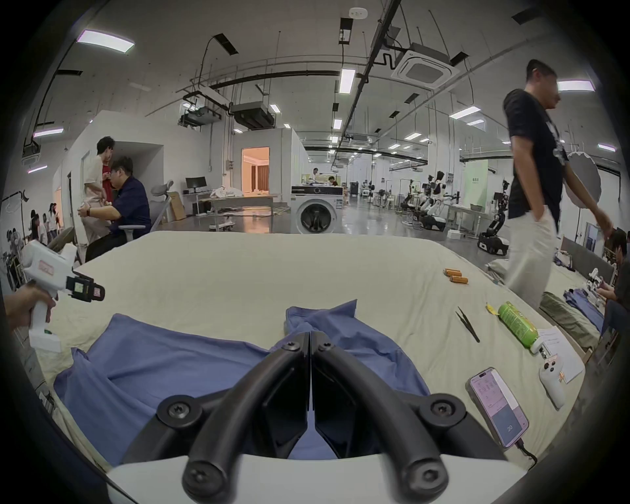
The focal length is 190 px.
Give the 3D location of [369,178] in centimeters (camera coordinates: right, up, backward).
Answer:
(233.0, 317.1, -740.8)

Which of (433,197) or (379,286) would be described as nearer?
(379,286)

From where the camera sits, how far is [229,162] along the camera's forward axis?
6057 millimetres

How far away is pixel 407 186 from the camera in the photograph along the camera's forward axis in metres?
7.069

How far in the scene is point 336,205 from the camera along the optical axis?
203.5 centimetres

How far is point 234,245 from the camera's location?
83.4 cm

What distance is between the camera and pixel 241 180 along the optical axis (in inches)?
258.75

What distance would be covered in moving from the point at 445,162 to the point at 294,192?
21.231ft

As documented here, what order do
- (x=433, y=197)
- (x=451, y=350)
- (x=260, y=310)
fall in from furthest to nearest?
1. (x=433, y=197)
2. (x=260, y=310)
3. (x=451, y=350)

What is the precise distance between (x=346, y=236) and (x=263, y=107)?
5.959 metres

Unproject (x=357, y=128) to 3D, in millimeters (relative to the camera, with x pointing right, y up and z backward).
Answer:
(1976, 5777, -7321)

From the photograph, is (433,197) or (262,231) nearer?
(262,231)

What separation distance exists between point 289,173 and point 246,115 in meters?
2.658

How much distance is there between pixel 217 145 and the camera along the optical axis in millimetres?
5399

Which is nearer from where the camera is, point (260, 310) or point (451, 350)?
point (451, 350)

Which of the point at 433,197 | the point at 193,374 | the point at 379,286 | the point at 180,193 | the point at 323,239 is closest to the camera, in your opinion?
the point at 193,374

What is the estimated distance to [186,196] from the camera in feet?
16.355

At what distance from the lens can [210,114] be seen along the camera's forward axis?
14.076ft

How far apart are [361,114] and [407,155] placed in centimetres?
284.2

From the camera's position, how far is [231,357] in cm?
27.3

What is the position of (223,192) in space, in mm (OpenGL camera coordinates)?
(-1121, 735, -2049)

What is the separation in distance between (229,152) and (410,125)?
7817 millimetres

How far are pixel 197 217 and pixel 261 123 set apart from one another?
3844 millimetres
